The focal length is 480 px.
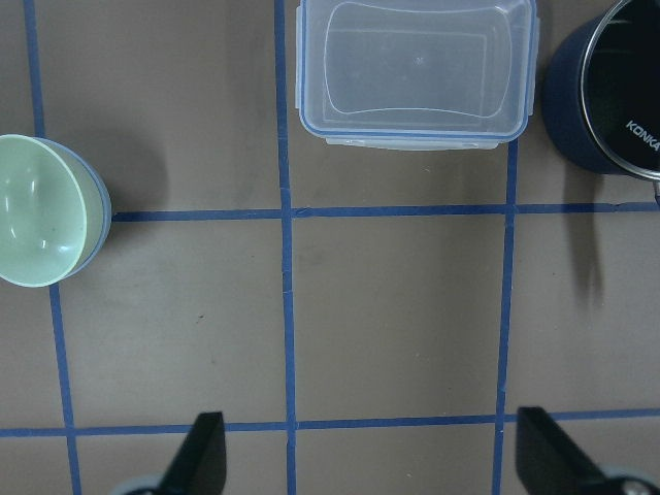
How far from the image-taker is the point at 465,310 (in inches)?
20.67

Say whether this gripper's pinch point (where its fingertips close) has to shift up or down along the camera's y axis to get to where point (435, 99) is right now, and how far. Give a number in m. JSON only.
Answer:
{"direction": "up", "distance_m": 0.188}

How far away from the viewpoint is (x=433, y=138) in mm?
412

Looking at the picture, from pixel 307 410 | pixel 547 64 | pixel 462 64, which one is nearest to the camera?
pixel 462 64

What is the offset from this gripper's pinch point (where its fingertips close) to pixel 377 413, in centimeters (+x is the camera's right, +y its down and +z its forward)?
(4.0, 12.9, 38.2)

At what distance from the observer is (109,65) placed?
475mm

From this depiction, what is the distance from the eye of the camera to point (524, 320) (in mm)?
529

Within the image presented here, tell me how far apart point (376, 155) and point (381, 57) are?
107mm

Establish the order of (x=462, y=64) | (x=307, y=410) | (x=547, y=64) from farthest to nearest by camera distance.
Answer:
(x=307, y=410) > (x=547, y=64) > (x=462, y=64)

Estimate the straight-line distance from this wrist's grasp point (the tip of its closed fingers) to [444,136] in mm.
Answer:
306

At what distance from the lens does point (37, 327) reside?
0.52 meters

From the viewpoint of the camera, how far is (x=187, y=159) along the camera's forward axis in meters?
0.49

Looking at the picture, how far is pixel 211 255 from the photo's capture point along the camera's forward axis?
50.8 cm

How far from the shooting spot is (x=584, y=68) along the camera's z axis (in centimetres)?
41.9

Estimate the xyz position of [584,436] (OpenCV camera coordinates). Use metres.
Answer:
(0.292, 0.220, 0.554)

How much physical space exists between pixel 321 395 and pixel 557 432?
0.43 meters

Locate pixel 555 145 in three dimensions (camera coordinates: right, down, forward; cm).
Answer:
(23.1, -10.5, 49.6)

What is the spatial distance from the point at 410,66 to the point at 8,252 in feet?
1.37

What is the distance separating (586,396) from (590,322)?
3.49 inches

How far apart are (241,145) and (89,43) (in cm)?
17.7

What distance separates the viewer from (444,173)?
50.2 cm

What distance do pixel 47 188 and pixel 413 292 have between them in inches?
15.41

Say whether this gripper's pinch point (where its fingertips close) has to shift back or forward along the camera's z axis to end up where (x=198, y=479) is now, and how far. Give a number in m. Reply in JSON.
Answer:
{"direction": "back", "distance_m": 0.044}

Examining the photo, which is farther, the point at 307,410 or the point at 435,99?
the point at 307,410

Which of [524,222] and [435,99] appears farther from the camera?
[524,222]

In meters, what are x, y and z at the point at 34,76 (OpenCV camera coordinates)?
(-0.296, -0.170, 0.475)
